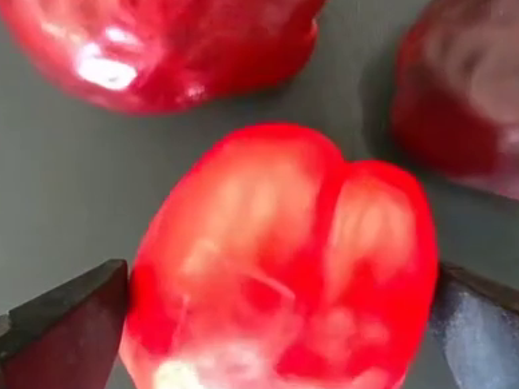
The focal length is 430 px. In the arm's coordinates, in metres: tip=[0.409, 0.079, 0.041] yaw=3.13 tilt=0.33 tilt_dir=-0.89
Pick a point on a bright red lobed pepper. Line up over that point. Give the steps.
Bright red lobed pepper: pixel (288, 278)
Going straight down, the gripper lands at: (277, 277)
Gap right in the image ≈ 0.005 m
Gap up in the image ≈ 0.006 m
Image right, in the arm's axes = (cos(yaw), sin(yaw)) = (cos(3.13), sin(3.13)) = (-1.000, 0.012)
Image up, in the arm's axes = (-sin(yaw), cos(yaw)) = (-0.012, -1.000)
Move = gap right × image right + gap up × image up = 0.005 × (-1.000, 0.012) + 0.006 × (-0.012, -1.000) = (-0.005, -0.006) m
Target = tip + move = (0.409, 0.079) + (-0.005, -0.006) = (0.404, 0.073) m
Distance to move = √((-0.005)² + (-0.006)²) = 0.008 m
Already lined up (within 0.02 m)? 0.008 < 0.02, so yes
